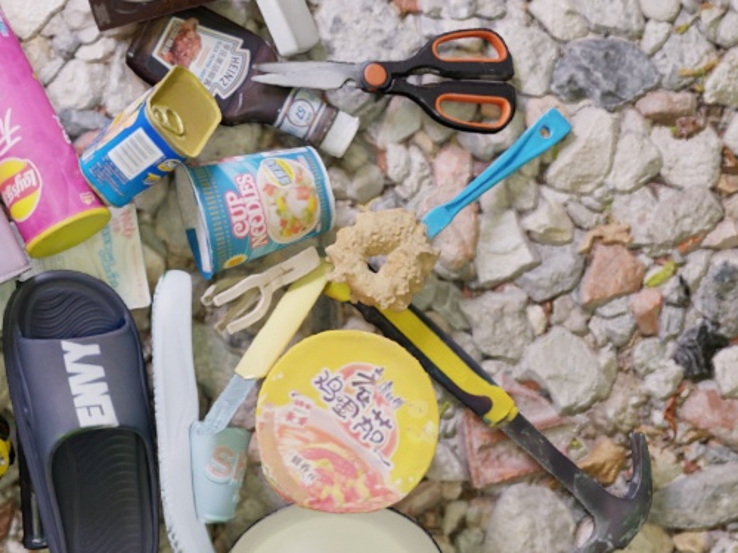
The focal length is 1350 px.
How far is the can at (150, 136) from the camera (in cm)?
105.3
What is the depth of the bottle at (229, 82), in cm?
110.8
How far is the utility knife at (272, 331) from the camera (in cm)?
104.8
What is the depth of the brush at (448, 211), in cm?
110.1
